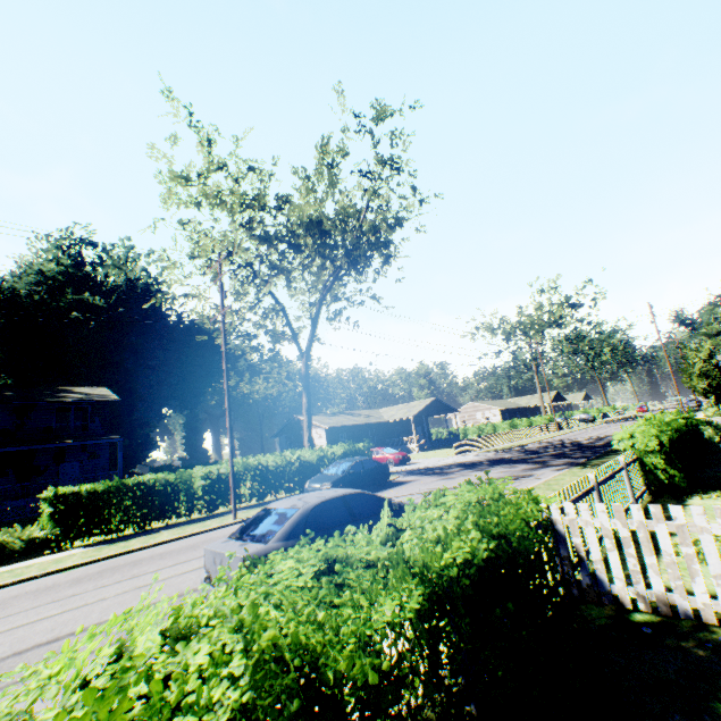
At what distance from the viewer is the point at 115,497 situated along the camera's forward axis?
15847mm

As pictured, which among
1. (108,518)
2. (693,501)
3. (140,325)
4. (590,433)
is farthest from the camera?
(140,325)

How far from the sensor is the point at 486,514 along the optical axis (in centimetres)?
321

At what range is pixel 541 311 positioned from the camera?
49.9 m

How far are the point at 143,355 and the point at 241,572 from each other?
61.7m

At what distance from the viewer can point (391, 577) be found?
2438mm

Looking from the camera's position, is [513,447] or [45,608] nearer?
[45,608]

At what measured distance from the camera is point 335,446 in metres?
22.8

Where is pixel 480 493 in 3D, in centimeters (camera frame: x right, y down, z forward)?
(143, 158, 432)

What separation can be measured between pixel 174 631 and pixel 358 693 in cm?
98

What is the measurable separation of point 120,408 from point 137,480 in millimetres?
38057

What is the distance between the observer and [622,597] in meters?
4.58

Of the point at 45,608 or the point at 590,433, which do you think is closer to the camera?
the point at 45,608

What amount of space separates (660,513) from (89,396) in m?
37.5

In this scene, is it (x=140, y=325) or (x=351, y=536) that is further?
(x=140, y=325)

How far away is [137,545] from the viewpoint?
12251mm

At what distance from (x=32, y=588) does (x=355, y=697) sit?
467 inches

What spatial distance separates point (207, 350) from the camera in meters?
51.7

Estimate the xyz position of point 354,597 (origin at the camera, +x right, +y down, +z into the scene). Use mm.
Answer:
(-32, 1310, 2005)

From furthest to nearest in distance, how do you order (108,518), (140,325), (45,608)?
(140,325) → (108,518) → (45,608)

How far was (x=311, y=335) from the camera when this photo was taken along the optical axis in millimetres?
25429

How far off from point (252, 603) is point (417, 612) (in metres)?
1.08

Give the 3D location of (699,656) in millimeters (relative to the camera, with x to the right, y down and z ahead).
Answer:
(3377, 2950, 3625)
